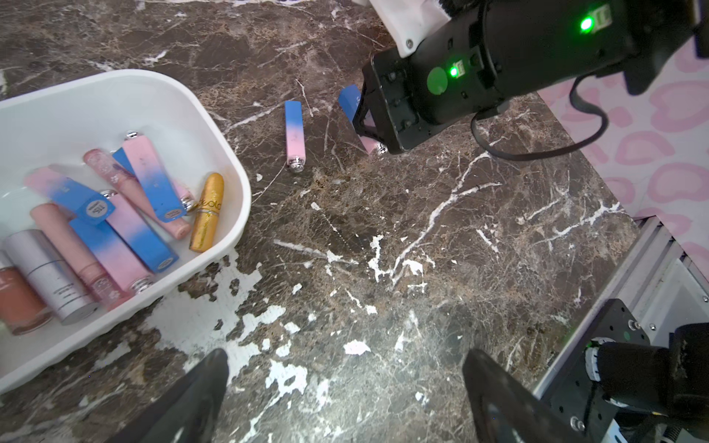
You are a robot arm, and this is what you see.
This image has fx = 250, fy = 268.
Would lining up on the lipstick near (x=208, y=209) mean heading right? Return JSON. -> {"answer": false}
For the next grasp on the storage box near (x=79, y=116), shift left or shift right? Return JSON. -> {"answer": "left"}
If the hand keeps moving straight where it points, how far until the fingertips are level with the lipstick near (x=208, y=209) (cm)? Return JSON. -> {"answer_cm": 14.9}
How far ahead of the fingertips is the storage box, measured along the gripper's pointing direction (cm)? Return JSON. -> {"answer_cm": 15.5}
